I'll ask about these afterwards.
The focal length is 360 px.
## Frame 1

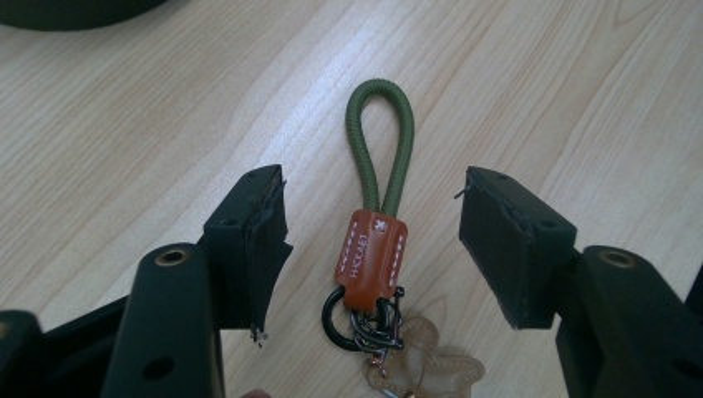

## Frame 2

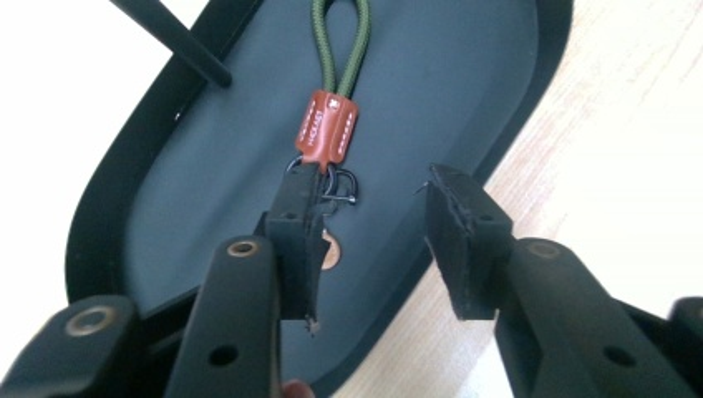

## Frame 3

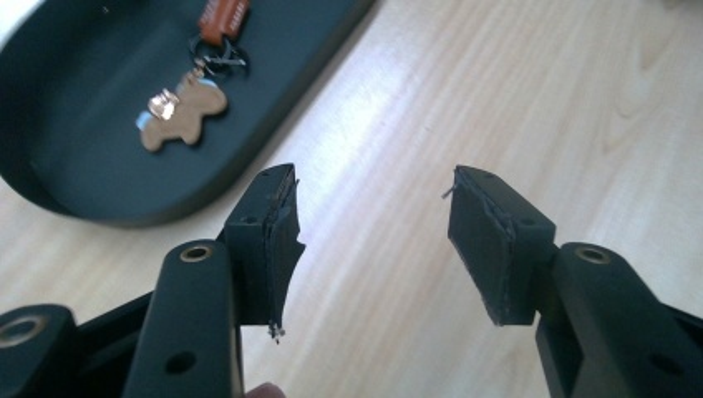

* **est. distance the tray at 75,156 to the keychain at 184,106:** 7 cm.
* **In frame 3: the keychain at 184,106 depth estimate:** 23 cm.
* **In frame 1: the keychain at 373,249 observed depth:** 15 cm.
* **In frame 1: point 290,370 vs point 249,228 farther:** Point 290,370.
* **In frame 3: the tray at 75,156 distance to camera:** 22 cm.
